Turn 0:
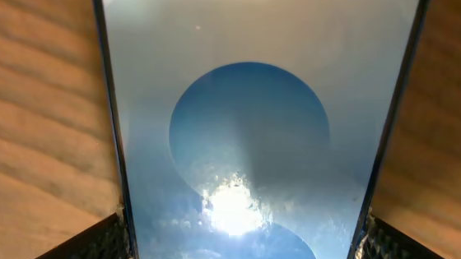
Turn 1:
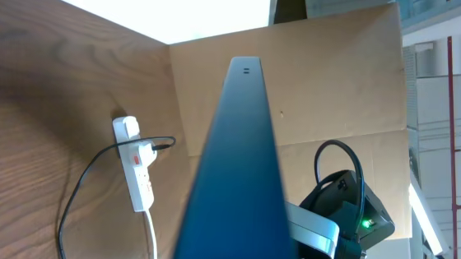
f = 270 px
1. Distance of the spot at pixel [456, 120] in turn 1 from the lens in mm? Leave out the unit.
2723
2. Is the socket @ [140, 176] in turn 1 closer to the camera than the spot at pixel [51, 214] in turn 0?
no
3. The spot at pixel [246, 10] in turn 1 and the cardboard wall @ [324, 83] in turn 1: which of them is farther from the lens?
cardboard wall @ [324, 83] in turn 1
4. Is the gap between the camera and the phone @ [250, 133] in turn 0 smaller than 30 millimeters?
no
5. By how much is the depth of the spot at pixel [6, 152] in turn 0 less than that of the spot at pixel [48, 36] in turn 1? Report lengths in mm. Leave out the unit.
330
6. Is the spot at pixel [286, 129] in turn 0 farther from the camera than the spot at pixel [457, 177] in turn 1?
no
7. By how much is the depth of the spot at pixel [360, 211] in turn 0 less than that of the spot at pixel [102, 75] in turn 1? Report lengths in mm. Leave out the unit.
464
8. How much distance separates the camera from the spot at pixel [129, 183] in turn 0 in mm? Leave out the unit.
82
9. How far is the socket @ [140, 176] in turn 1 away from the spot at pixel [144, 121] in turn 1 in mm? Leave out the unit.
172
